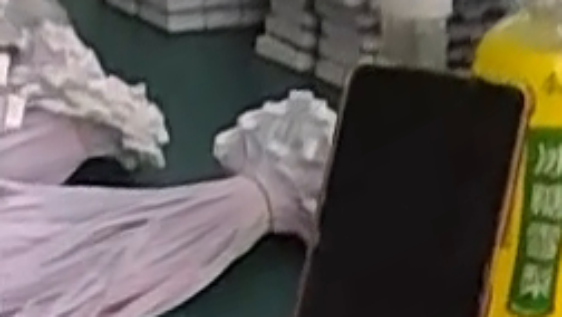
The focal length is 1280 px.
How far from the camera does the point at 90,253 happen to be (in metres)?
0.65

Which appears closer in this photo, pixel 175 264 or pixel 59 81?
pixel 175 264

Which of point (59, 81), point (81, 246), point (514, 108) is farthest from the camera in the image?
point (59, 81)

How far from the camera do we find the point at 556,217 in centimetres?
55.2

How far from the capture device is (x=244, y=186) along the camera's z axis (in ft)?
2.37

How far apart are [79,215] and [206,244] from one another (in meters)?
0.07

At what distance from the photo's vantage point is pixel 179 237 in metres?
0.68

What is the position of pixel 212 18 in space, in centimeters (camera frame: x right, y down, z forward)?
(-6.9, -14.0, 128.7)

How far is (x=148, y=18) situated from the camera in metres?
1.40

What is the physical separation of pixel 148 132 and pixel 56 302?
23.9 cm

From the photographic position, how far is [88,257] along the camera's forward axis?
2.118ft

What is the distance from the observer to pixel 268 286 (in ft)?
2.30

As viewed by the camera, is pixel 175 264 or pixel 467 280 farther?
pixel 175 264

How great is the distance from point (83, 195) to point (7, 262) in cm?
10.9

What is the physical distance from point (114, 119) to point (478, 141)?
375mm

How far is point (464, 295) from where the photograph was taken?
1.714 ft

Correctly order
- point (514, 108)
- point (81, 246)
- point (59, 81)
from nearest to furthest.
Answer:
point (514, 108)
point (81, 246)
point (59, 81)

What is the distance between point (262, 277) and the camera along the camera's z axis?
0.70 m

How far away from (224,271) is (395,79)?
22.4cm

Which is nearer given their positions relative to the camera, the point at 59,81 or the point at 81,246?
the point at 81,246

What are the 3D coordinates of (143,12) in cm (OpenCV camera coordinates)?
(-15.0, -16.0, 139.5)

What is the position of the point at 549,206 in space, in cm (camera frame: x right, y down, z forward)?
(11.3, 2.0, 54.9)

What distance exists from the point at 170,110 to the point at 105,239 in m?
0.20
